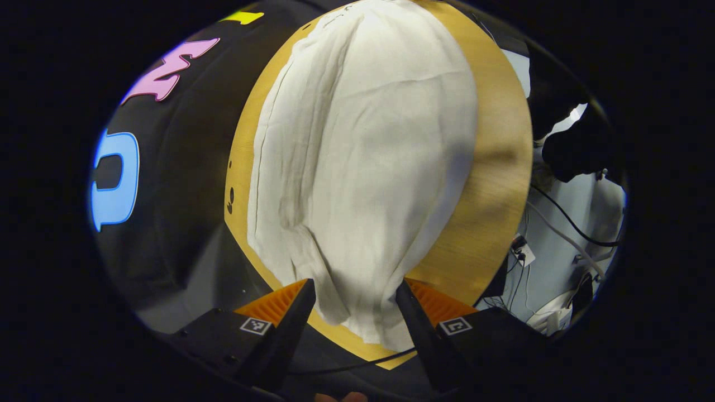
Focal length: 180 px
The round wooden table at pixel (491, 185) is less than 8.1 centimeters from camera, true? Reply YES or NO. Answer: NO.
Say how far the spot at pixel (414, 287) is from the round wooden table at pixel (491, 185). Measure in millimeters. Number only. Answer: 110
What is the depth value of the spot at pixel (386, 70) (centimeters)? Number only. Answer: 13.5
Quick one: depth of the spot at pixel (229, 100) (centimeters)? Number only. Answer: 41.4
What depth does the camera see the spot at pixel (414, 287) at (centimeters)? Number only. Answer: 12.8
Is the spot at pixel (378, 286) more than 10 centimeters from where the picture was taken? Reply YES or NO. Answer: YES.
